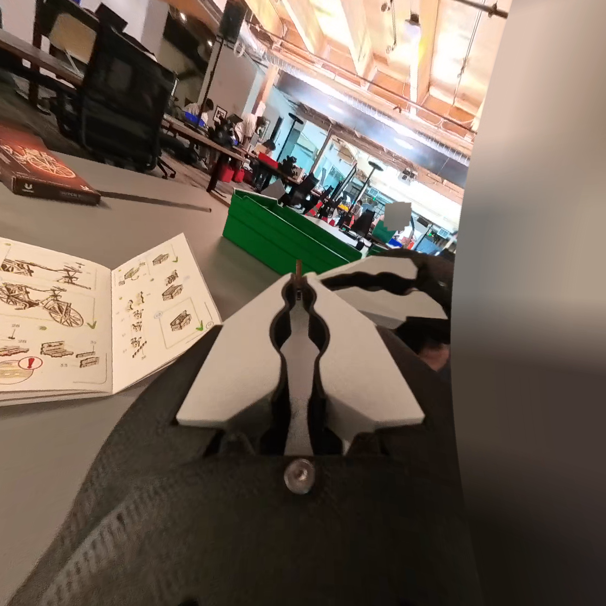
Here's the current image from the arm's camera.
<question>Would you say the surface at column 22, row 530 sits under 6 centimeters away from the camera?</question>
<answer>No.</answer>
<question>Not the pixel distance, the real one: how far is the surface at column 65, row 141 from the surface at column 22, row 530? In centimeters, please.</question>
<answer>375</answer>
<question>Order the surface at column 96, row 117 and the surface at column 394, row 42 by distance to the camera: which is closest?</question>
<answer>surface at column 96, row 117</answer>
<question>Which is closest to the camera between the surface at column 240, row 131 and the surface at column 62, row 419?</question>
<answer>surface at column 62, row 419</answer>
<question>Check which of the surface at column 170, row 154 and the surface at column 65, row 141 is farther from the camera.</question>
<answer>surface at column 170, row 154</answer>
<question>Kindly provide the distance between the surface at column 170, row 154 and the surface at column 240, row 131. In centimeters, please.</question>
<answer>150</answer>
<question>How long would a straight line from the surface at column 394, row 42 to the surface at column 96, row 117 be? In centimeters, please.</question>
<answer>480</answer>
